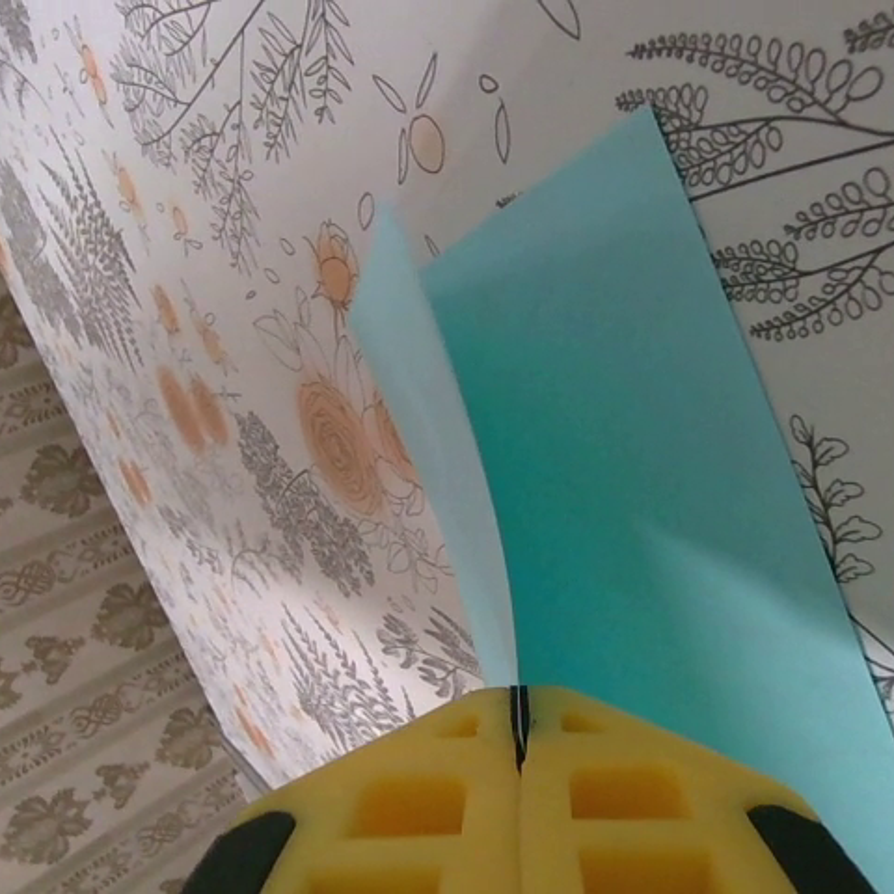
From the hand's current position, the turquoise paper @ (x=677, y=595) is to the right.
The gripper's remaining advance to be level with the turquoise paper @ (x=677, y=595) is one inch.
